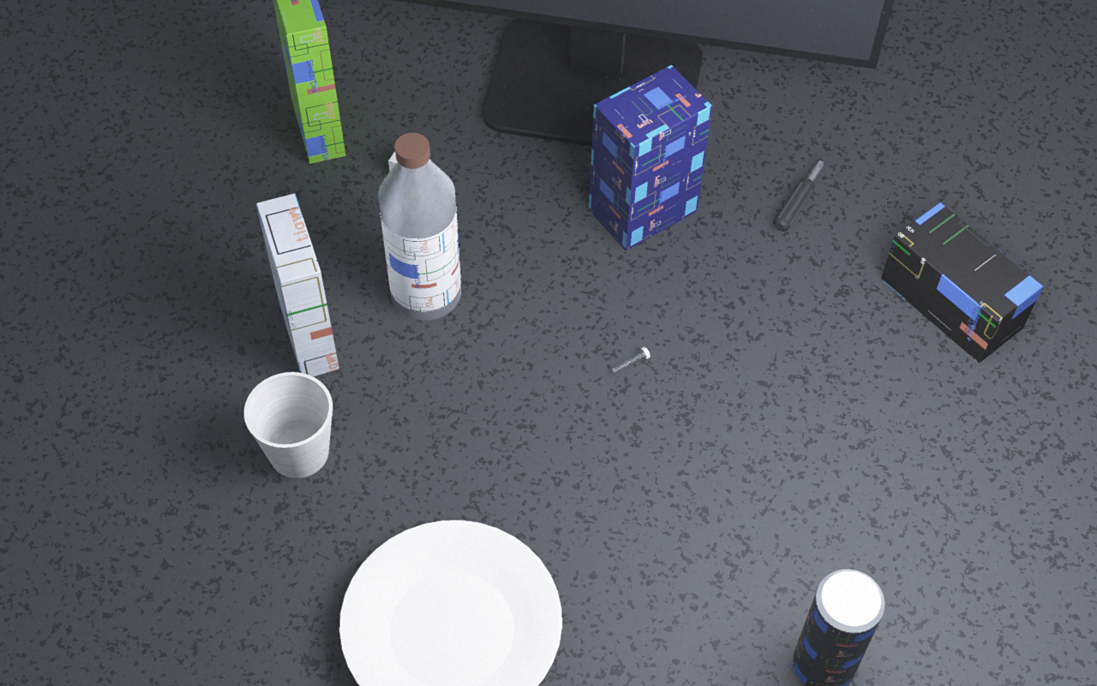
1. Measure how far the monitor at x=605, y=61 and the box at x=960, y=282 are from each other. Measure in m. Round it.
About 0.5 metres.
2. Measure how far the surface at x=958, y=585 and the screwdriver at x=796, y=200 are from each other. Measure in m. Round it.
About 0.4 metres.
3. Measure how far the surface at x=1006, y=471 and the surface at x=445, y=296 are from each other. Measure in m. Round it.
About 0.5 metres.
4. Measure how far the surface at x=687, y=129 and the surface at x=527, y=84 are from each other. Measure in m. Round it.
About 0.3 metres.
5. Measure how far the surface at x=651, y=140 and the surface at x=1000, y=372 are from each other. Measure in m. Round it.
About 0.4 metres.
